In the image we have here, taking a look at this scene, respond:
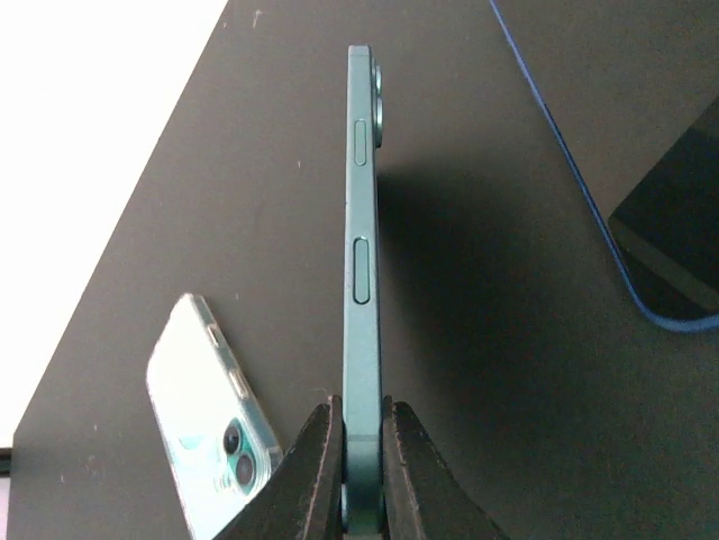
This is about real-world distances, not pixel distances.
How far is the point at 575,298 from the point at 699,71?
66 mm

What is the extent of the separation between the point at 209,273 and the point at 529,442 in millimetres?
228

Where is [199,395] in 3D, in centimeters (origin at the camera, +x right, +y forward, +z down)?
(-9.1, 24.8, 6.9)

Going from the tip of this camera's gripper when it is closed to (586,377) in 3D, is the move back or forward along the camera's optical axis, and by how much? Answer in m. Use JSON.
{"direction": "forward", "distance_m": 0.025}

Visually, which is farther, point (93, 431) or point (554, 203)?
point (93, 431)

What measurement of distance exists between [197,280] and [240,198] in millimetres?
68

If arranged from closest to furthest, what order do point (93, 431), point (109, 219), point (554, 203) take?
point (554, 203)
point (93, 431)
point (109, 219)

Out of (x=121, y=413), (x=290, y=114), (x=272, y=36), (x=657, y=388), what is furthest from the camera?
(x=121, y=413)

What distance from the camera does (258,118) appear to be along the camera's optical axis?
0.948 ft

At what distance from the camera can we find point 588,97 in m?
0.131

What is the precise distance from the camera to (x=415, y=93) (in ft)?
0.621

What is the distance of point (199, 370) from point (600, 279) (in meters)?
0.215

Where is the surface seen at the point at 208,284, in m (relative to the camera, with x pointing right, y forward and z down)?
(-0.101, 0.291, 0.007)

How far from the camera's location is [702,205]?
0.105 metres

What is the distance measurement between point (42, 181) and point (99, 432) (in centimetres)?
23.9

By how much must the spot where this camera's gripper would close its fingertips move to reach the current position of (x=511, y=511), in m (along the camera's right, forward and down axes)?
(0.043, 0.032, 0.037)

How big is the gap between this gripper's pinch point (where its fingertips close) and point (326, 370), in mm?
101

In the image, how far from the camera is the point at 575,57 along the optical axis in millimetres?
136

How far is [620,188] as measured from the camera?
0.392 feet

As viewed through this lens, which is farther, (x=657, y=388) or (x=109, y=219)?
(x=109, y=219)

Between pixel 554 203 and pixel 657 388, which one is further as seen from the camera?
pixel 554 203

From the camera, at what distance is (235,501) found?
8.08 inches

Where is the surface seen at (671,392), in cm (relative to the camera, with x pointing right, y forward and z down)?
(7.6, 10.7, 2.9)

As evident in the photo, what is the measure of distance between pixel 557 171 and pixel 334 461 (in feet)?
0.372

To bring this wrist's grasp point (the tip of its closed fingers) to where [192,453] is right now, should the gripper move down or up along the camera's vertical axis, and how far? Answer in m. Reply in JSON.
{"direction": "down", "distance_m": 0.066}

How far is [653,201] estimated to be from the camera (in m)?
0.113

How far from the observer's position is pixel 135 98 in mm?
400
